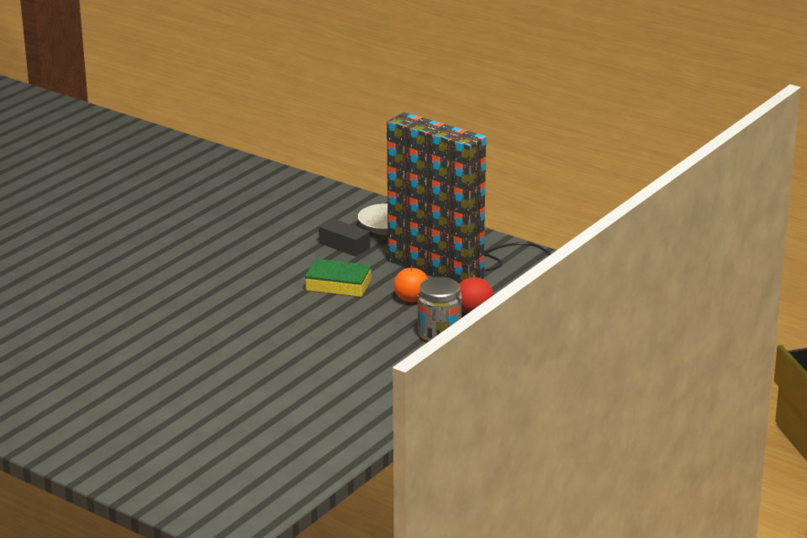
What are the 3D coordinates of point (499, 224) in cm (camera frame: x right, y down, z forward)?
(26.7, -12.2, 548.9)

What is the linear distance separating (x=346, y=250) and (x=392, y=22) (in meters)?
3.159

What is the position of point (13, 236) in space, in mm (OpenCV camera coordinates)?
(-765, -63, 3884)

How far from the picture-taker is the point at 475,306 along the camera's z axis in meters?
3.564

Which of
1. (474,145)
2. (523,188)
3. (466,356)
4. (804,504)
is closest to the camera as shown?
(466,356)

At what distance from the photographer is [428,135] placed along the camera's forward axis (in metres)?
3.599

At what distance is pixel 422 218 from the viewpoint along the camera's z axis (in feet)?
12.099

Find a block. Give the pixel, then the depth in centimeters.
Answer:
(344, 237), 380.2 centimeters

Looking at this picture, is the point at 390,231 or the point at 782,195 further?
the point at 390,231

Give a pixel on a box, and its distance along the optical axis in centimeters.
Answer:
(435, 197), 364.7 centimeters

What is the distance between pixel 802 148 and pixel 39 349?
10.122 ft

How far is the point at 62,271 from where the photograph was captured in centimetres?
375.7

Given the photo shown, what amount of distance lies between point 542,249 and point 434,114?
2.386 m

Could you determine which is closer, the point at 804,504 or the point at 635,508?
the point at 635,508

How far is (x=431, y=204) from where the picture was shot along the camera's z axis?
366.0 cm

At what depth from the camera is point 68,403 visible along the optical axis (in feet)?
10.959

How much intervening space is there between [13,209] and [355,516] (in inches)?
38.67

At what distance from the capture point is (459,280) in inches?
145.33

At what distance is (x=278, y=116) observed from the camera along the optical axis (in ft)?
20.186
